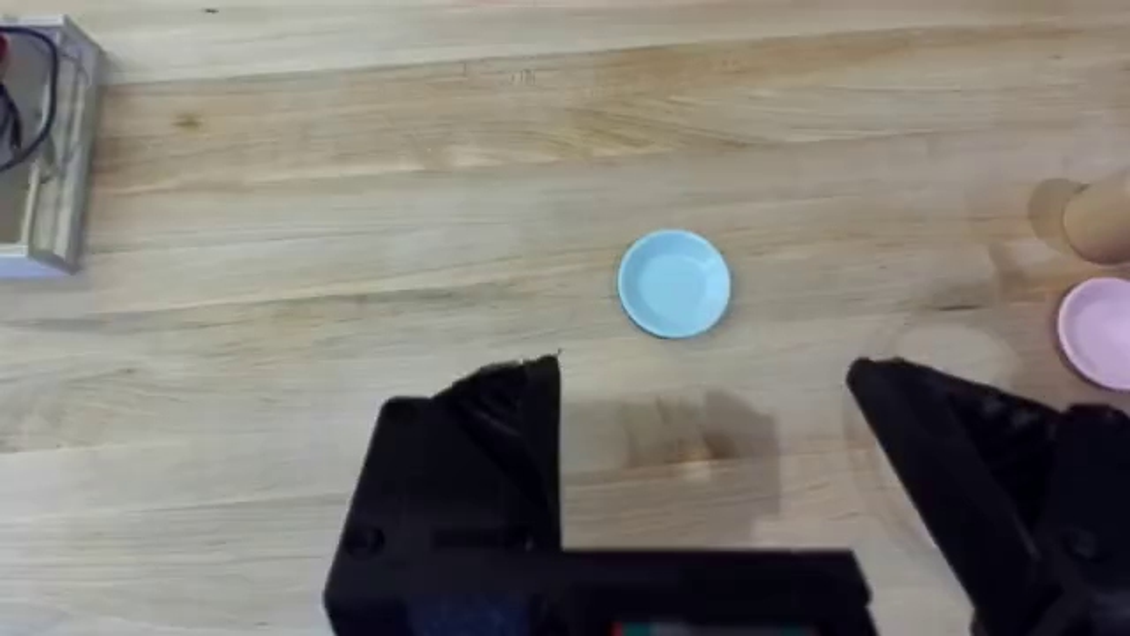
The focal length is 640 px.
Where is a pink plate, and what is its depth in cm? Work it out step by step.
Position in the image: (1100, 331)
Edges: (1092, 278), (1092, 382)
Size in the image = 382 - 278 = 104 px
Physical size: about 7.5 cm
Depth = focal length * physical size / size in the image = 640 * 7.5 / 104 = 46.2 cm
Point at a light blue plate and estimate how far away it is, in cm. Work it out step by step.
Position in the image: (673, 281)
Edges: (617, 284), (731, 284)
Size in the image = 731 - 617 = 114 px
Physical size: about 8.1 cm
Depth = focal length * physical size / size in the image = 640 * 8.1 / 114 = 45.5 cm
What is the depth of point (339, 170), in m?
0.49
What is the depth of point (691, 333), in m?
0.45
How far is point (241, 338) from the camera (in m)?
0.46
